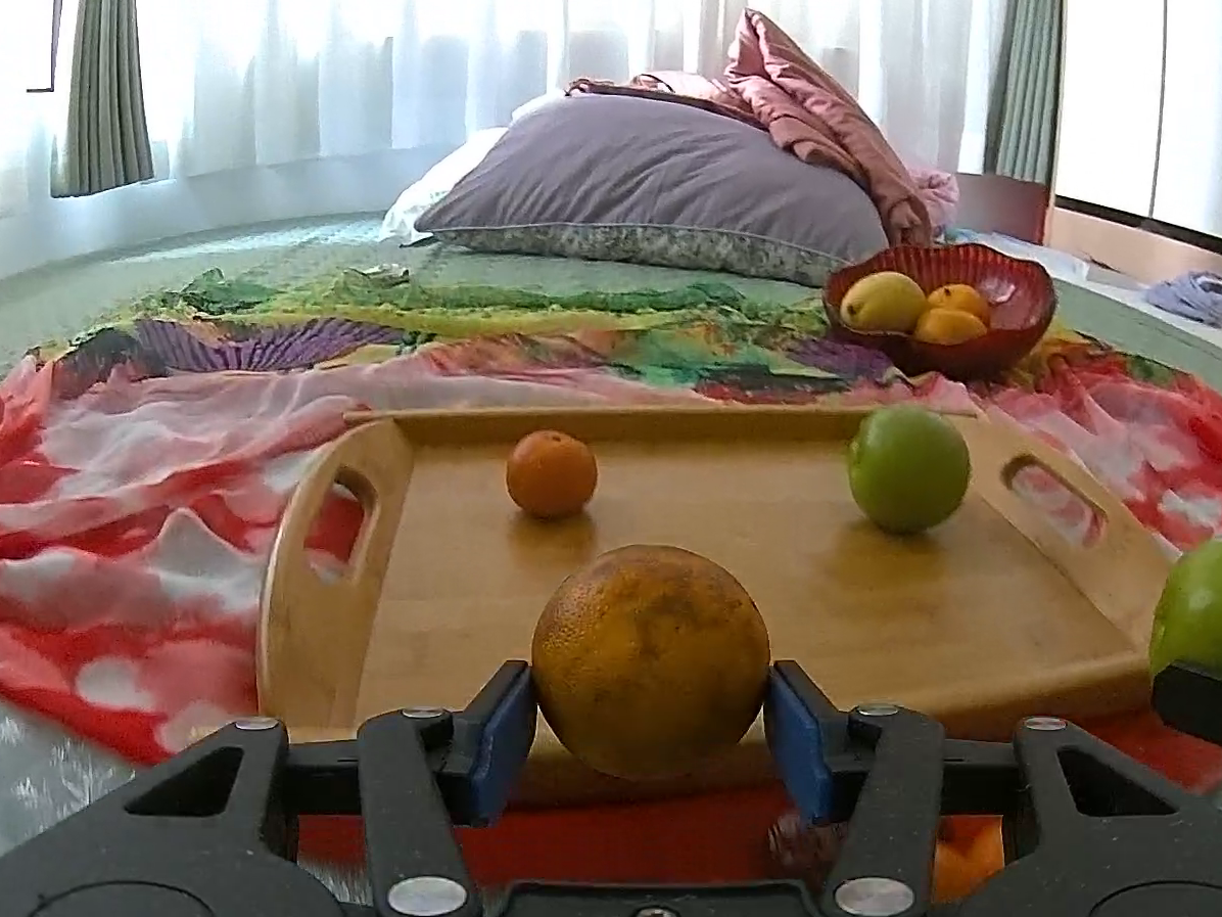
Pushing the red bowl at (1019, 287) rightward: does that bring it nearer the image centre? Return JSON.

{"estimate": "no"}

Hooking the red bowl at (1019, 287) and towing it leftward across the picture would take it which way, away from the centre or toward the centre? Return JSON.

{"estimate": "toward the centre"}

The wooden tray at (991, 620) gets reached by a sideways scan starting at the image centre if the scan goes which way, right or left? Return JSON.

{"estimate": "right"}

